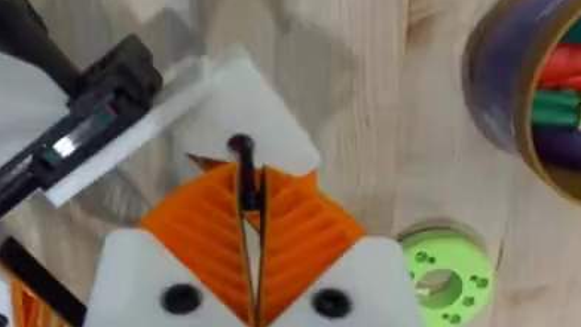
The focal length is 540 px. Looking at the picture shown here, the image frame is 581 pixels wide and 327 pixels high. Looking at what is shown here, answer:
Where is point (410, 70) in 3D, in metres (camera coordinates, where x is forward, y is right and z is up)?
(0.390, 0.084, 0.065)

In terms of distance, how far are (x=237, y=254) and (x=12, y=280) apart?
0.380ft

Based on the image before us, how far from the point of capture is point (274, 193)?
18.0cm

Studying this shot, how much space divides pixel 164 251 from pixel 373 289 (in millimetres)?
58

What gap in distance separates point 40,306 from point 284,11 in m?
0.236

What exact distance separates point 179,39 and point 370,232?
0.683 feet

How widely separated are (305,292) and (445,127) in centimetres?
29.0

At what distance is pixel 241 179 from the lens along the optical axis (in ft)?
0.599

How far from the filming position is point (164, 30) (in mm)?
359

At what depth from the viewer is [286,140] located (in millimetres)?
206

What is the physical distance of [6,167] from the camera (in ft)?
0.584

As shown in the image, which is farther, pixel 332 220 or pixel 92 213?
pixel 92 213

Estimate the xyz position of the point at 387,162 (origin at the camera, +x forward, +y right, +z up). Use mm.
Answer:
(414, 71, 1)

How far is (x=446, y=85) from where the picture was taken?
397 millimetres

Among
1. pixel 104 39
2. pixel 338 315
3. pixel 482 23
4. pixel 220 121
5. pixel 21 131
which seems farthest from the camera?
pixel 482 23

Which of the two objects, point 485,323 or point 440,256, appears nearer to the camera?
point 440,256

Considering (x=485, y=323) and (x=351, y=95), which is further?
(x=485, y=323)

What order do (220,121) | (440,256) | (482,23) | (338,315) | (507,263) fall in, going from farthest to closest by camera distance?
(507,263) > (440,256) > (482,23) > (220,121) > (338,315)

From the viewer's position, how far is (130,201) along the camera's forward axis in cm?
40.3

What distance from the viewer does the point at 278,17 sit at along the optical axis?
365 mm

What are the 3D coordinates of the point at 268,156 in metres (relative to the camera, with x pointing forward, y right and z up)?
(0.208, -0.009, 0.003)

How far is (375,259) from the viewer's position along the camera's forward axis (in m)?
0.159
